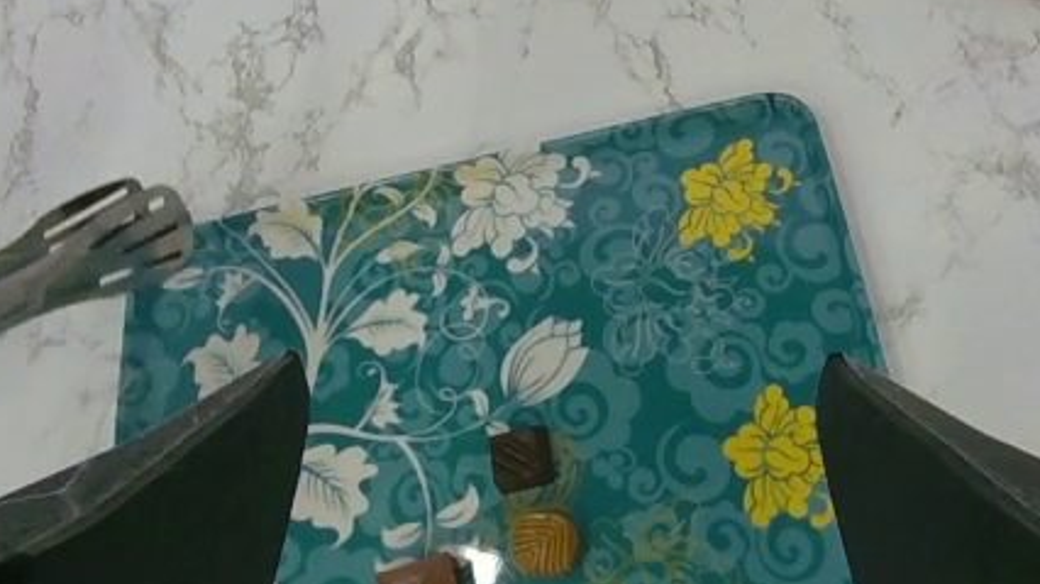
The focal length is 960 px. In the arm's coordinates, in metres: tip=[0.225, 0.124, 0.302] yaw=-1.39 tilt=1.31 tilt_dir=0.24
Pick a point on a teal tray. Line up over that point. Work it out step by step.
Teal tray: at (672, 309)
Where the gripper would land: (726, 578)
Error right in the image ≈ -0.016 m
Error up in the image ≈ 0.123 m
Image right, in the arm's axes = (cos(yaw), sin(yaw)) = (cos(-1.39), sin(-1.39)) = (0.180, -0.984)
Image up, in the arm's axes = (-sin(yaw), cos(yaw)) = (0.984, 0.180)
Move = error right * image right + error up * image up = -0.016 * (0.180, -0.984) + 0.123 * (0.984, 0.180) = (0.118, 0.038) m
Target = tip + move = (0.225, 0.124) + (0.118, 0.038) = (0.343, 0.162) m
Length of the move = sqrt(0.118^2 + 0.038^2) = 0.124 m
Already lined up (within 0.02 m)? 0.124 >= 0.02, so no
